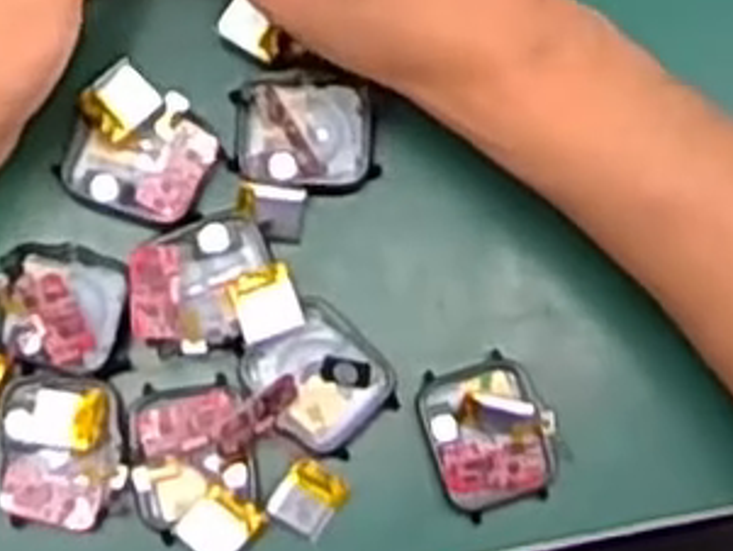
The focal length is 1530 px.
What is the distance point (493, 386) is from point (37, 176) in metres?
0.16

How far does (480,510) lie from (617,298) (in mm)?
82

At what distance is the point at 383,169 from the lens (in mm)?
503

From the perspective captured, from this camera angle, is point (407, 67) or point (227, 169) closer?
point (407, 67)

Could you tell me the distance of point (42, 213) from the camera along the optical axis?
0.49 m

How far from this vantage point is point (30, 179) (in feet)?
1.59

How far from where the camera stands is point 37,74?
44.3 centimetres

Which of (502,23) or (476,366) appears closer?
(502,23)

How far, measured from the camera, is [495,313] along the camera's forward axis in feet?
1.62

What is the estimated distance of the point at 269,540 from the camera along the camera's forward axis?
0.48 meters

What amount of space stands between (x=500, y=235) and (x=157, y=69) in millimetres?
123

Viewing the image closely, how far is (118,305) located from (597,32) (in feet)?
0.56

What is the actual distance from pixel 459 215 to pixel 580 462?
0.293 feet

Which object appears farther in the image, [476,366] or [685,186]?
[476,366]

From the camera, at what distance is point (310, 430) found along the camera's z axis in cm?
48.3

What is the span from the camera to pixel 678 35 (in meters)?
0.52

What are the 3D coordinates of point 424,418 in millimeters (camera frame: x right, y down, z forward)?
(18, 45, 482)

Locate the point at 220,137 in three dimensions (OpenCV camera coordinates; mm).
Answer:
(-46, -44, 489)

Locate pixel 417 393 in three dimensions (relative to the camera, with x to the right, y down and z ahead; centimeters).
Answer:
(1.6, 3.7, 48.4)

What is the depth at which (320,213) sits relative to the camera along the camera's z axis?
496mm

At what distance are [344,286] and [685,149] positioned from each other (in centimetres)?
11.9
